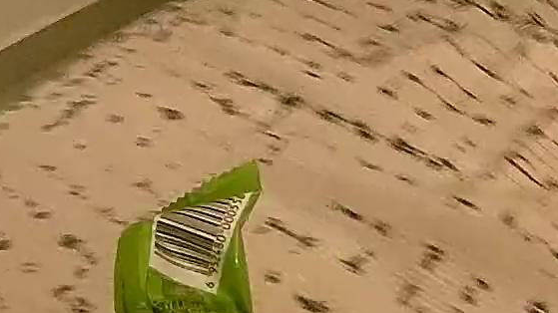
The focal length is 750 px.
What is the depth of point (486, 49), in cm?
32.7
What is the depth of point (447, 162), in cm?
27.4
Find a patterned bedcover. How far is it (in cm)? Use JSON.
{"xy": [519, 153], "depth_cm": 26.8}
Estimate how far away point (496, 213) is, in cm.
24.9
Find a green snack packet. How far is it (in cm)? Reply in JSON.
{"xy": [190, 302], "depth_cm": 11.9}
